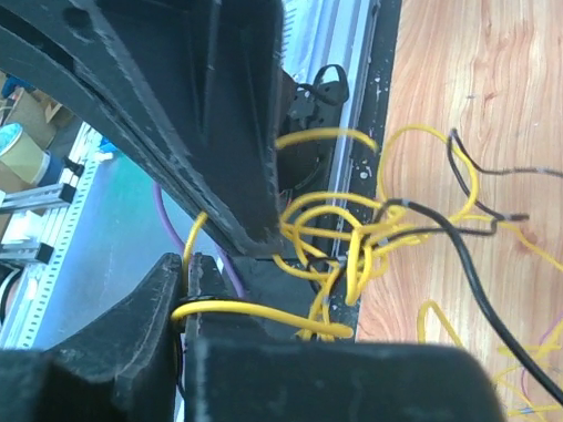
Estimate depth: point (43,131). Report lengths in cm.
283.4 centimetres
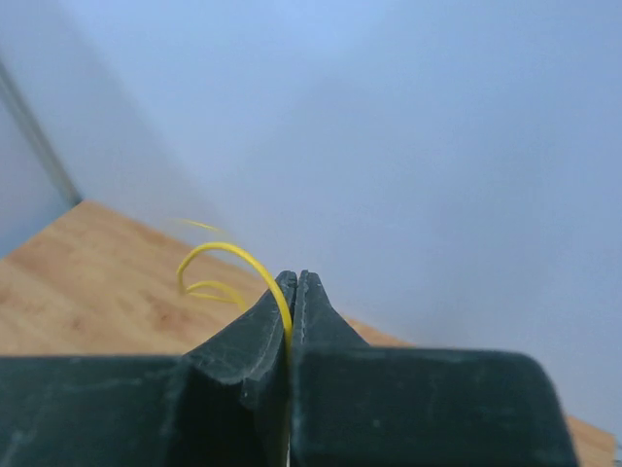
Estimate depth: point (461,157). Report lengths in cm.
40.9 centimetres
